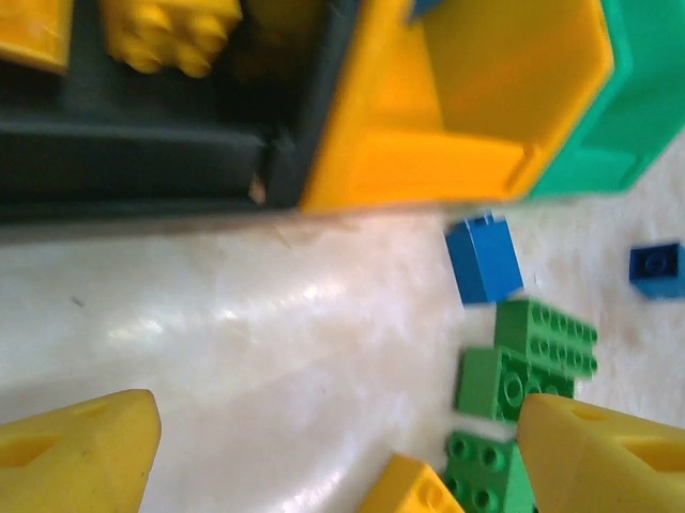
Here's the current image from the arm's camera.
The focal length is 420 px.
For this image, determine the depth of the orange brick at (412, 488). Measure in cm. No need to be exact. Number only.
15
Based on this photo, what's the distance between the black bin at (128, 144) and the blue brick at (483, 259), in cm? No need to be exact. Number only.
16
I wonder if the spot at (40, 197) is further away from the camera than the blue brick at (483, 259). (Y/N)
N.
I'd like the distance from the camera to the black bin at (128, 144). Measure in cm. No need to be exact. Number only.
9
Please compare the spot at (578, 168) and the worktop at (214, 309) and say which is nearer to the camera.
worktop at (214, 309)
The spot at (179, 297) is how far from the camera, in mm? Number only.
137
